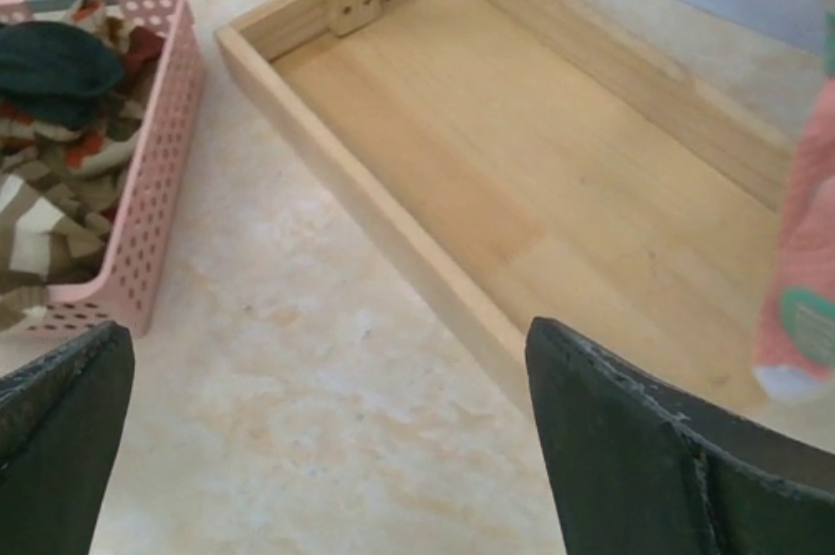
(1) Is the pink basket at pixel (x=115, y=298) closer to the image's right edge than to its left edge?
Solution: No.
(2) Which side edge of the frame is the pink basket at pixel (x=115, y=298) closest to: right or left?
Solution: Left.
